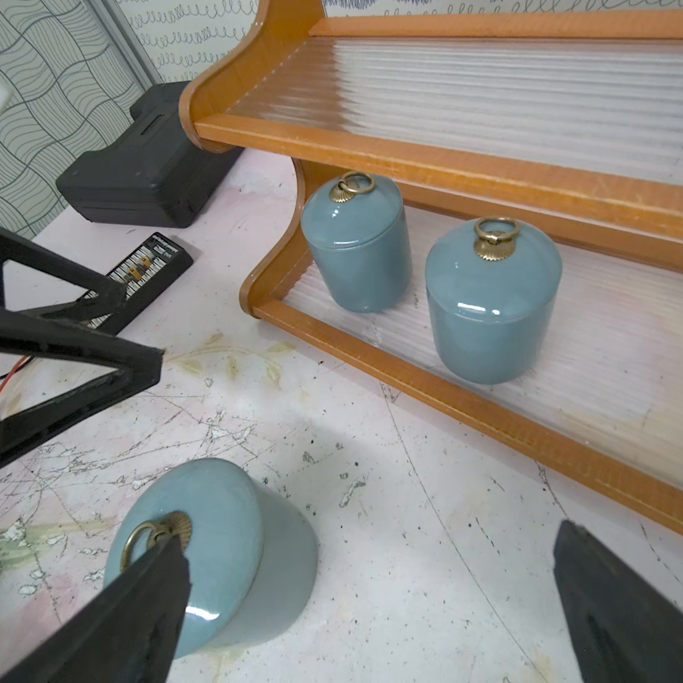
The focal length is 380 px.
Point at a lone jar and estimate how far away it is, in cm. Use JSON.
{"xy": [212, 550], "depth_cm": 17.2}
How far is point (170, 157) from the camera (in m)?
0.45
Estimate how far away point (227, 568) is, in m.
0.17
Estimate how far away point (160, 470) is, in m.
0.30
